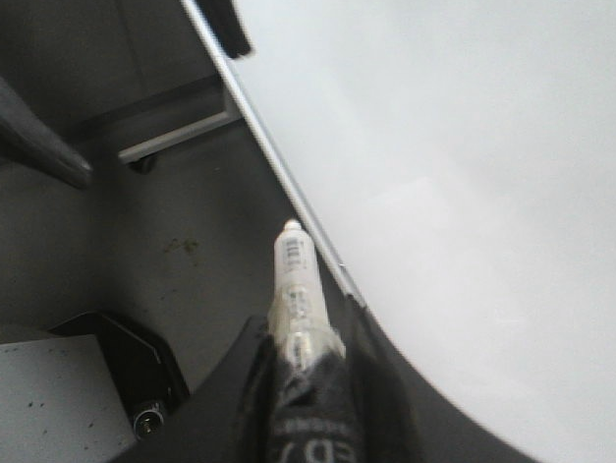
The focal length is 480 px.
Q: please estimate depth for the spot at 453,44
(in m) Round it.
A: 0.35 m.
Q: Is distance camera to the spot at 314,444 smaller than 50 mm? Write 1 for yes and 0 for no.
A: 0
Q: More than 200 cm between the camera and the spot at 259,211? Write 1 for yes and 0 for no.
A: 0
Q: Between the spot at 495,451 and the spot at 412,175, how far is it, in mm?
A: 337 mm.
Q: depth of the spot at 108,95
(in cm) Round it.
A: 106 cm.
